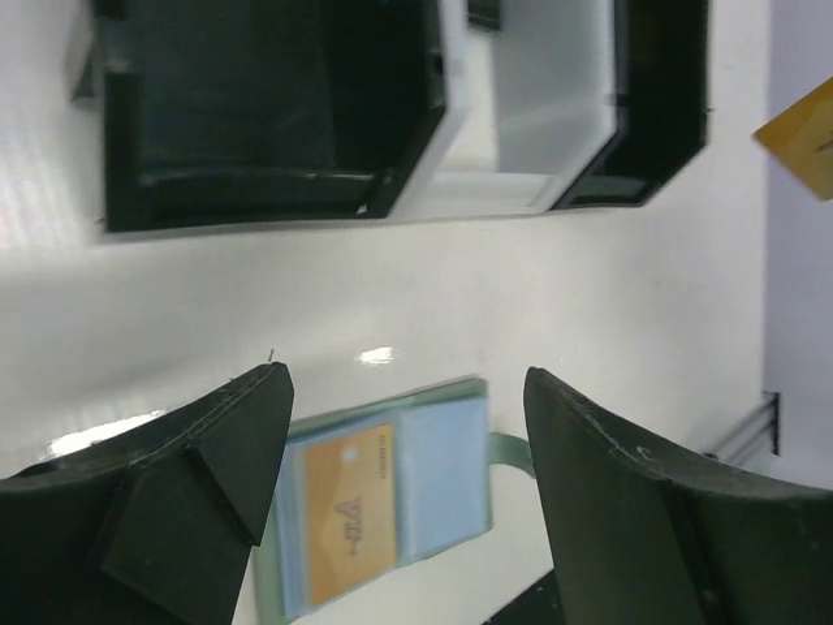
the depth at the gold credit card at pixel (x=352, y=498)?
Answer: 26.8 centimeters.
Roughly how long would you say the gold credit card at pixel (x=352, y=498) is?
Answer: 8.4 centimeters.
